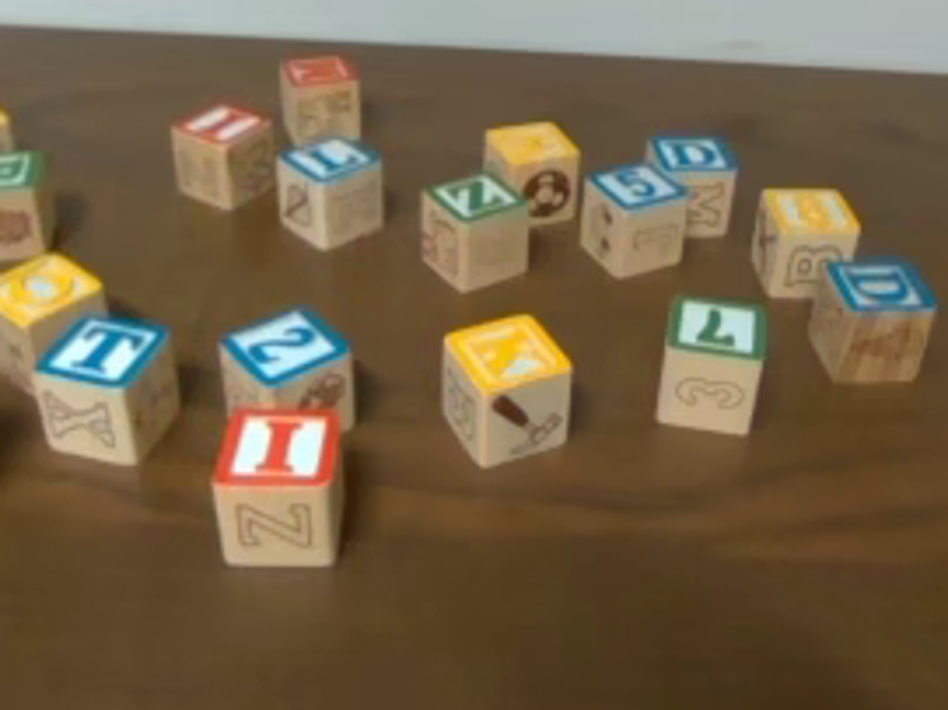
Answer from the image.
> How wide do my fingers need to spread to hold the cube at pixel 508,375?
Maybe 1.6 inches.
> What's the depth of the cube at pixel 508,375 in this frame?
The depth is 12.9 inches.
